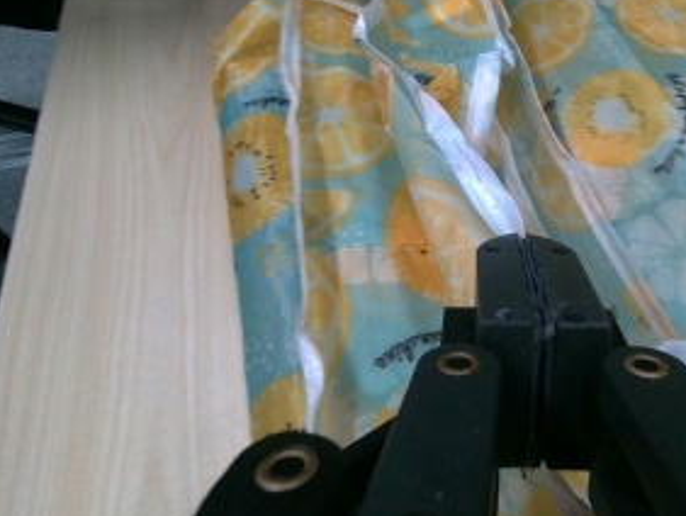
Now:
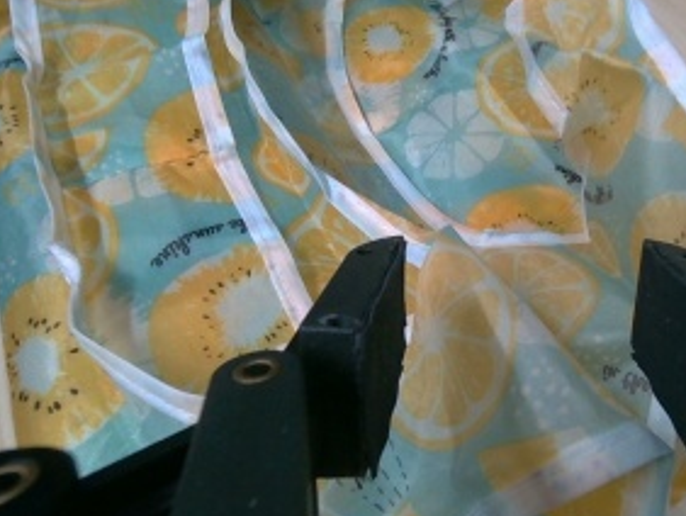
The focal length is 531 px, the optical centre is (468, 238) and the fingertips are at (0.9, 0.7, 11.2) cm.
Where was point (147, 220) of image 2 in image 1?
[377, 309]
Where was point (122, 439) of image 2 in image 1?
out of view
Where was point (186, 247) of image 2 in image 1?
[410, 351]
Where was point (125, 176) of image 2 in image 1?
[362, 251]
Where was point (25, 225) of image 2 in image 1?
[281, 304]
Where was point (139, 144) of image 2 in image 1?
[381, 219]
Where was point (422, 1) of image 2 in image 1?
[656, 66]
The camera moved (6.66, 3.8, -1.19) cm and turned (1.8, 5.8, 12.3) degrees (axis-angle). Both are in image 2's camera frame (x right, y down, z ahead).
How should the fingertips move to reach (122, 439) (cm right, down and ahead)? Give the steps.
Same point in image 1: out of view, so can't triangulate
Estimated depth ~ 11.9 cm
Right of the camera = (x - centre x) * depth / focal length = (122 - 468) * 11.9 / 531 = -7.8 cm
Down from the camera = (y - centre y) * depth / focal length = (439 - 238) * 11.9 / 531 = 4.5 cm
Offset = (right, down, depth) - fingertips = (-7.8, 4.5, 11.9) - (0.9, 0.7, 11.2) = (-8.7, 3.8, 0.7) cm
Between the fingers? no
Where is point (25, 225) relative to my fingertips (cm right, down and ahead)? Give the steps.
Same point in image 1: (281, 304)
Lens distortion: small
Without the rotation = (281, 304) rotated by (-1.8, -5.8, -12.3) degrees = (239, 370)
Disparity in x = 239 - 25 = 214 px
Pixels from centre = 239 - 468 = -229 px
Depth = (focal length * move right - pixels from centre * move ahead) / disparity = (531 * 6.66 - (-229) * (-1.19)) / 214 = (3536.46 - 272.51) / 214 = 3263.95 / 214 = 15.3 cm
Right of the camera = (x - centre x) * depth / focal length = (25 - 468) * 15.3 / 531 = -12.8 cm
Down from the camera = (y - centre y) * depth / focal length = (225 - 238) * 15.3 / 531 = -0.4 cm
Offset = (right, down, depth) - fingertips = (-12.8, -0.4, 15.3) - (0.9, 0.7, 11.2) = (-13.7, -1.1, 4.1) cm
Between the fingers? no
